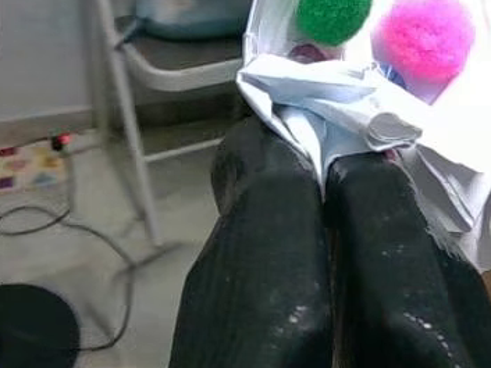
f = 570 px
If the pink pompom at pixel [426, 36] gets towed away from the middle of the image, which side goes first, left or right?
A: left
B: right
B
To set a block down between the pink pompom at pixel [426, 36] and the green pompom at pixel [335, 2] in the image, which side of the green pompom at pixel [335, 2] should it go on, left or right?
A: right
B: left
A
